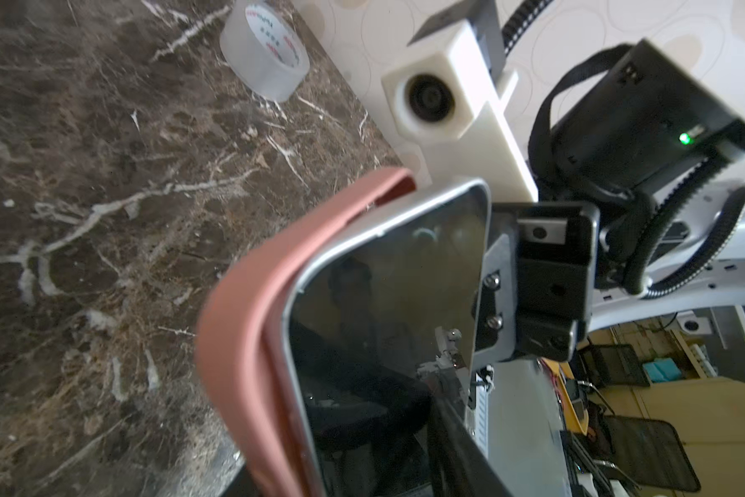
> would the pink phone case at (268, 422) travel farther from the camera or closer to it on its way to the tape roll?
farther
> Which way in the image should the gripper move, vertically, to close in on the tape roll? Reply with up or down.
up
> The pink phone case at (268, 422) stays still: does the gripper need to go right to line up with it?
no
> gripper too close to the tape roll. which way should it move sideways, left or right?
right
